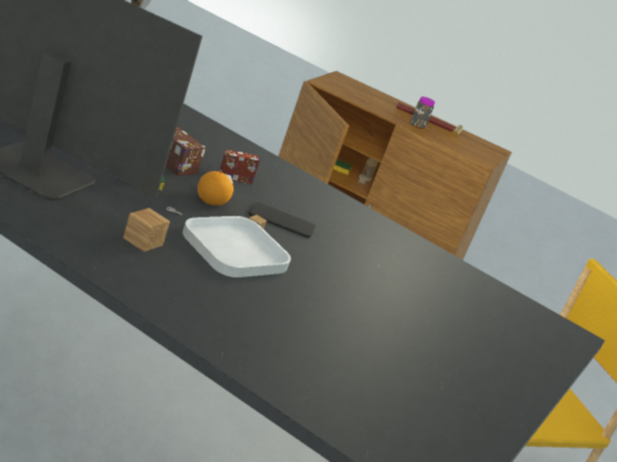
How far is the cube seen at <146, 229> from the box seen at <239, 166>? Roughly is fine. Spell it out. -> Fifty-one centimetres
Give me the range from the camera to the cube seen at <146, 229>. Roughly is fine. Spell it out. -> One hundred ninety-seven centimetres
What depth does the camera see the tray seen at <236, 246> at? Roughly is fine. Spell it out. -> Two hundred thirteen centimetres
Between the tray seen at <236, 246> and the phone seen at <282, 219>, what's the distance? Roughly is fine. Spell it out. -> Twenty-two centimetres
